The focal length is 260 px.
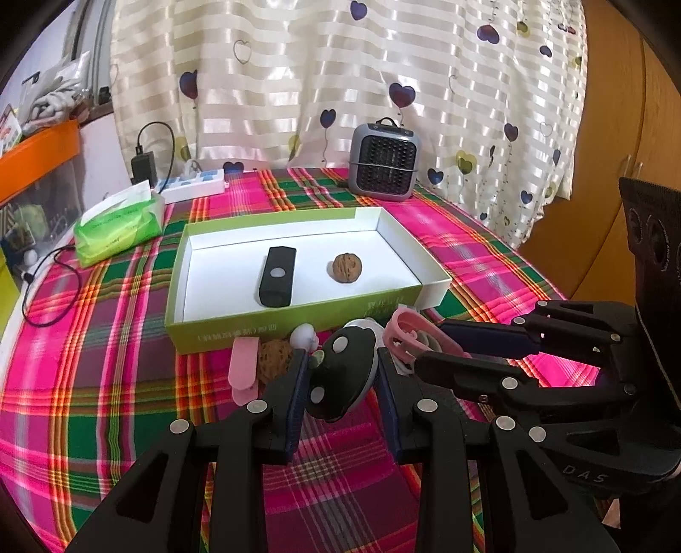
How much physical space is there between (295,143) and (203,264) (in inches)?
14.83

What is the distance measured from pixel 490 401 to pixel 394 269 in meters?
0.206

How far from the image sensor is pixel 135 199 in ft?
0.850

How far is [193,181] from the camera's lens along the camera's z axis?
0.382 metres

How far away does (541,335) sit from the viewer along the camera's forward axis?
0.109 meters

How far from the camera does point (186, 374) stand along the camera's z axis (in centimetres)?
16.1

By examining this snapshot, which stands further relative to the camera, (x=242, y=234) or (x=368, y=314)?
(x=242, y=234)

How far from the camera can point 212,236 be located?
0.875ft

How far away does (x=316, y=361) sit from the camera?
0.396 ft

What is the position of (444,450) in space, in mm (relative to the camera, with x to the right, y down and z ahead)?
(28, 44, 57)

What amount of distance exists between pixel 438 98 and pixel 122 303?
70.0cm

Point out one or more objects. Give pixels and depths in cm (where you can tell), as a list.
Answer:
- black cord (29, 278)
- walnut (346, 266): 24.5 cm
- white power strip (191, 186): 37.1 cm
- green tissue pack (118, 225): 24.3 cm
- grey heater (384, 163): 39.8 cm

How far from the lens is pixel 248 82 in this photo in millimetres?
355

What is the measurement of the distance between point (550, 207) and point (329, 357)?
1064 millimetres

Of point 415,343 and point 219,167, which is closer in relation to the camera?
point 415,343

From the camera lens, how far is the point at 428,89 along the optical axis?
451 mm

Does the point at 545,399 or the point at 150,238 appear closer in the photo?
the point at 545,399

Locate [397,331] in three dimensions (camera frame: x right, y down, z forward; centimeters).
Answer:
(3.0, 2.2, 13.2)
